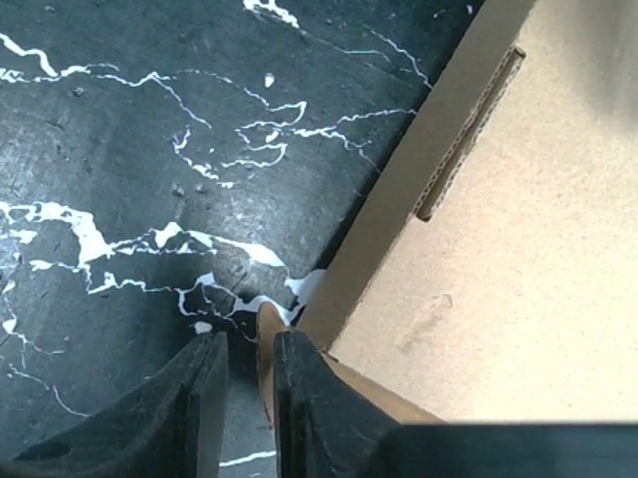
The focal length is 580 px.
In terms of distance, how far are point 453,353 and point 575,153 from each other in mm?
61

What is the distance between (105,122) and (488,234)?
0.104 m

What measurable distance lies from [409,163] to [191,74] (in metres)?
0.064

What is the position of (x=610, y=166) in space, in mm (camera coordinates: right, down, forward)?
(77, -19, 160)

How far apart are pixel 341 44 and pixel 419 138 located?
3.5 cm

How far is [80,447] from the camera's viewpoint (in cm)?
7.0

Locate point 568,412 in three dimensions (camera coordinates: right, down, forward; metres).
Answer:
(0.069, 0.048, 0.162)

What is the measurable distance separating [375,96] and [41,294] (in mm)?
110

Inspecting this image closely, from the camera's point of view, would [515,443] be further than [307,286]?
No

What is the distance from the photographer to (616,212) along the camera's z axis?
161 millimetres

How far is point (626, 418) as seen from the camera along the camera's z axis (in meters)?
0.167

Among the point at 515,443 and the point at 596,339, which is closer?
the point at 515,443

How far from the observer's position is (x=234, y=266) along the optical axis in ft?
0.539

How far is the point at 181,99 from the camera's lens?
0.158m

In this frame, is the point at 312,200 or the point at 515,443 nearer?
the point at 515,443

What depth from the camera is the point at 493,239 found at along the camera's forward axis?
0.151 metres

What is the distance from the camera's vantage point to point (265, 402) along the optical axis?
0.165 metres

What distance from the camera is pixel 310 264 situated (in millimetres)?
171

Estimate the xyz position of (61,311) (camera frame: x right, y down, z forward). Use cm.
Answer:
(-7.0, 1.9, 15.1)

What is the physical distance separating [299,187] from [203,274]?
0.037 metres

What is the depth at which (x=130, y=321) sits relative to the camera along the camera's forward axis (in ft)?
0.514
